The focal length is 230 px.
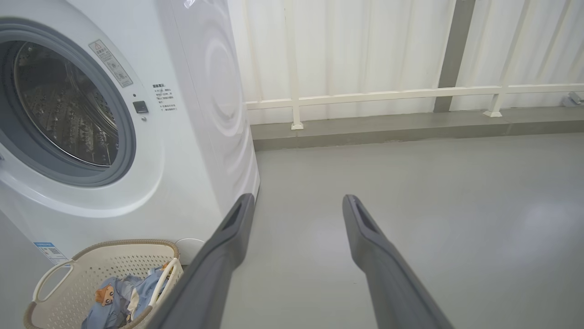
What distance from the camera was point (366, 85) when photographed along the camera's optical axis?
49.78 inches

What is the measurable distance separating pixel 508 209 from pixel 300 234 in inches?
28.48

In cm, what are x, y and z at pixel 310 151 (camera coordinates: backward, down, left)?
(-125.8, -17.2, -11.4)

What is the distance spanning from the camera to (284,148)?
1.307 m

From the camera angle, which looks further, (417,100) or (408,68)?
(417,100)

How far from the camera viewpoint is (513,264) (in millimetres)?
576

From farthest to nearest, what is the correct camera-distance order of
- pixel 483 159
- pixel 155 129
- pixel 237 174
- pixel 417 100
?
pixel 417 100 → pixel 483 159 → pixel 237 174 → pixel 155 129

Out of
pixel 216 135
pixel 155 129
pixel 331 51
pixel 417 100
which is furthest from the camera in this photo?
pixel 417 100

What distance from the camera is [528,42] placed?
106.9 cm

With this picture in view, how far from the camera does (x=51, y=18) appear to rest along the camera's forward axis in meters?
0.339

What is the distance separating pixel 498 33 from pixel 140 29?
5.153 ft

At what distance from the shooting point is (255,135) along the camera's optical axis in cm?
131.6

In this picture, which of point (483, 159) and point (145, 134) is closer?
point (145, 134)

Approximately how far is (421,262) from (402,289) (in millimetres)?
672

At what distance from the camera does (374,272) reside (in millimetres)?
75

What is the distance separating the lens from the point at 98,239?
59.3 centimetres

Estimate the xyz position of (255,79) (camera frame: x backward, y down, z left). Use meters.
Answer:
(-1.289, -0.586, 0.202)

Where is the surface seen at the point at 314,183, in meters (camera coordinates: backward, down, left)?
(-0.986, 0.005, -0.104)

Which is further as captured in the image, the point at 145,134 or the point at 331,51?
the point at 331,51

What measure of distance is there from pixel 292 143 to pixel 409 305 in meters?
1.259

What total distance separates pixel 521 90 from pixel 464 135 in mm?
403

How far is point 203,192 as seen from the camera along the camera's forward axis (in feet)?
1.630

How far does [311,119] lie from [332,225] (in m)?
0.903
